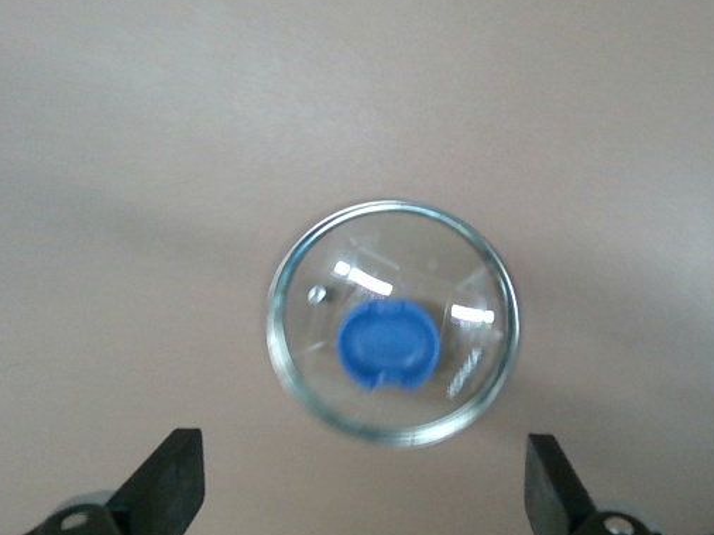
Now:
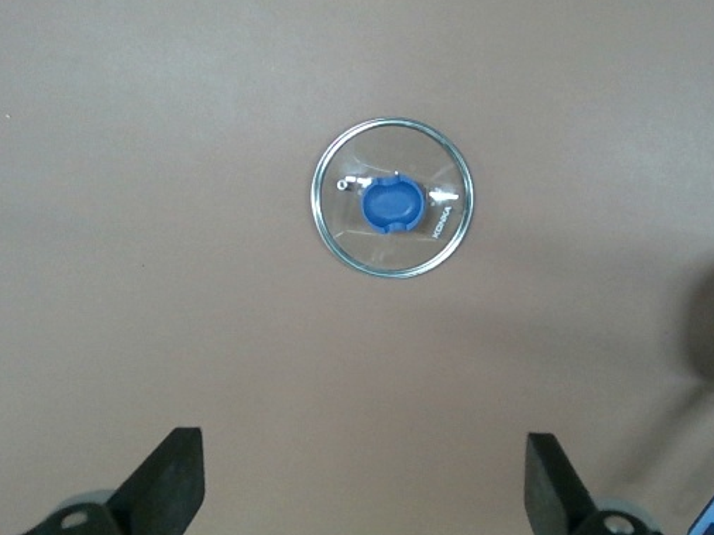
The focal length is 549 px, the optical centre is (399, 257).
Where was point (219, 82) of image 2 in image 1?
[153, 112]
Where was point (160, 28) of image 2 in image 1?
[75, 21]
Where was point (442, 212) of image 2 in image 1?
[467, 355]
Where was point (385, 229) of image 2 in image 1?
[373, 381]
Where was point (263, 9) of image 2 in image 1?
[233, 10]
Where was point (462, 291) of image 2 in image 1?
[483, 477]
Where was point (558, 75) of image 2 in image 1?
[680, 167]
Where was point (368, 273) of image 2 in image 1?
[343, 429]
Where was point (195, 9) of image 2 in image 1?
out of view
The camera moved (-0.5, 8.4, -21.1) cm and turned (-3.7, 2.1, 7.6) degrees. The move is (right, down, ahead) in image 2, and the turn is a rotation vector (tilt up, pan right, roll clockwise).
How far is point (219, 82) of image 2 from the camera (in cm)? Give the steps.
Same point in image 1: (153, 112)
Lens distortion: small
Corrected for the turn = (153, 112) rotated by (3.7, -2.1, -7.6) degrees = (104, 107)
Parallax in x = 104 - 219 = -115 px
Pixels from centre = 104 - 399 = -295 px
Depth = (focal length * move right - pixels from centre * move ahead) / parallax = (549 * (-0.5) - (-295) * (-21.1)) / (-115) = (-274.5 - 6224.5) / (-115) = -6499 / (-115) = 56.5 cm
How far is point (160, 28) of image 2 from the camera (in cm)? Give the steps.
Same point in image 1: (75, 21)
Lens distortion: small
Corrected for the turn = (75, 21) rotated by (3.7, -2.1, -7.6) degrees = (5, 21)
Parallax in x = 5 - 160 = -155 px
Pixels from centre = 5 - 399 = -394 px
Depth = (focal length * move right - pixels from centre * move ahead) / parallax = (549 * (-0.5) - (-394) * (-21.1)) / (-155) = (-274.5 - 8313.4) / (-155) = -8587.9 / (-155) = 55.4 cm
